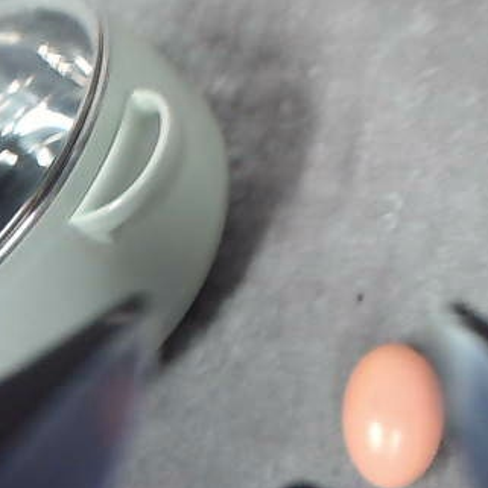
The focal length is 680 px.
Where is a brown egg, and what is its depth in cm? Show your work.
Position in the image: (392, 415)
Endpoints: (342, 416), (443, 416)
Span in pixels = 443 - 342 = 101 px
Physical span ≈ 4.2 cm
Distance from the camera = focal length · physical span / span in pixels = 680 · 4.2 / 101 = 28.3 cm
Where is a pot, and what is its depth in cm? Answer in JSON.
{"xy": [11, 167], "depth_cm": 44.2}
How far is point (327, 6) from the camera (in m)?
0.478
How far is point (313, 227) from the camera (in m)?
0.390
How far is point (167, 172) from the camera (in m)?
0.299
